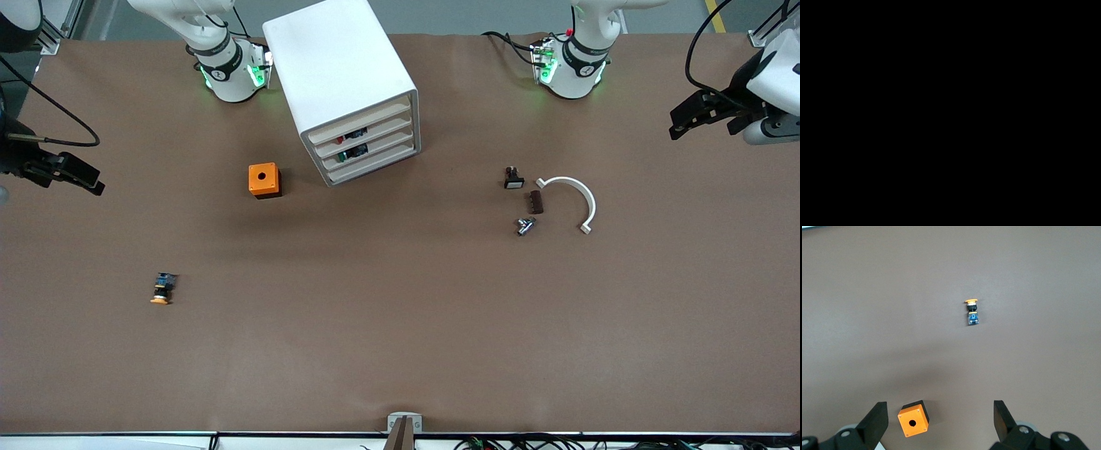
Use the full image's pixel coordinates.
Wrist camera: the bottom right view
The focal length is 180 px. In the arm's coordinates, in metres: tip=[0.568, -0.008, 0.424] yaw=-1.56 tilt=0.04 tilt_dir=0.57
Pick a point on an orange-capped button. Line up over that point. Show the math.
Orange-capped button: at (971, 312)
Where the gripper would land: (950, 345)
Gap right in the picture ≈ 0.065 m
Gap up in the picture ≈ 0.105 m
Picture right, in the arm's axes = (cos(yaw), sin(yaw)) = (cos(-1.56), sin(-1.56)) = (0.011, -1.000)
Picture up, in the arm's axes = (-sin(yaw), cos(yaw)) = (1.000, 0.011)
Move = gap right × picture right + gap up × picture up = 0.065 × (0.011, -1.000) + 0.105 × (1.000, 0.011) = (0.106, -0.064) m
Goal = tip + move = (0.568, -0.008) + (0.106, -0.064) = (0.674, -0.072) m
Length of the move = √(0.106² + (-0.064)²) = 0.124 m
Lined up to begin with (within 0.02 m)? 0.124 ≥ 0.02, so no
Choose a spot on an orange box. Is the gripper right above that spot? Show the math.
Orange box: at (913, 418)
Where the gripper would land: (950, 345)
Gap right in the picture ≈ -0.114 m
Gap up in the picture ≈ -0.218 m
Picture right, in the arm's axes = (cos(yaw), sin(yaw)) = (cos(-1.56), sin(-1.56)) = (0.011, -1.000)
Picture up, in the arm's axes = (-sin(yaw), cos(yaw)) = (1.000, 0.011)
Move = gap right × picture right + gap up × picture up = -0.114 × (0.011, -1.000) + (-0.218) × (1.000, 0.011) = (-0.219, 0.112) m
Goal = tip + move = (0.568, -0.008) + (-0.219, 0.112) = (0.349, 0.104) m
Length of the move = √((-0.219)² + 0.112²) = 0.246 m
Lined up (within 0.02 m)? 0.246 ≥ 0.02, so no
